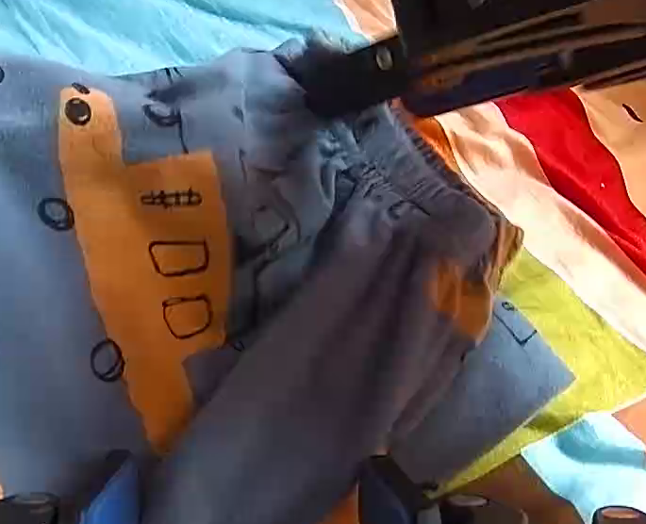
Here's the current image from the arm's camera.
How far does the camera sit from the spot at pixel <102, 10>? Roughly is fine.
Approx. 27 centimetres

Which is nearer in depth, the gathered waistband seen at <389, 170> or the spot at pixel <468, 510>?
The spot at pixel <468, 510>

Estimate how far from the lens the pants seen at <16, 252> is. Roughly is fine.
Approx. 16 centimetres

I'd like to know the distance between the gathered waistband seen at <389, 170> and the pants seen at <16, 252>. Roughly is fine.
Approx. 11 centimetres

